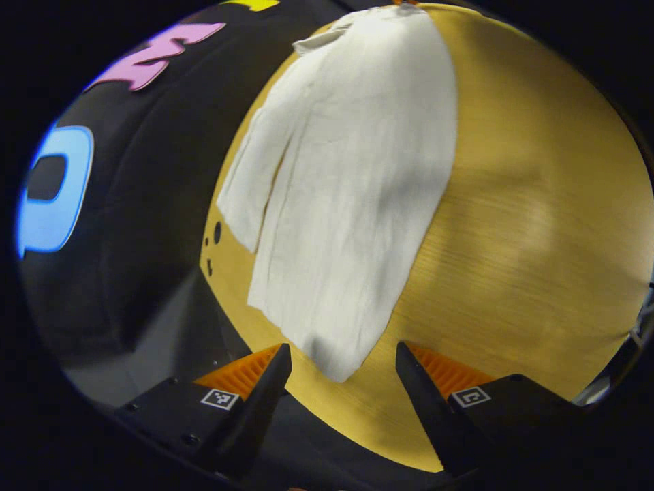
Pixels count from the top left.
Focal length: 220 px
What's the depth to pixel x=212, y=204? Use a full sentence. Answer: The z-distance from the camera to pixel x=212, y=204 is 50.0 centimeters.
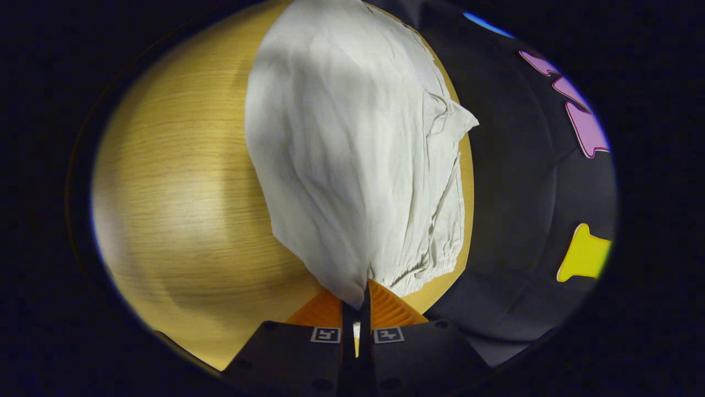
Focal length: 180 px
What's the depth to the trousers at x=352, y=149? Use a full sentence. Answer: The z-distance from the camera to the trousers at x=352, y=149 is 13.1 centimeters.
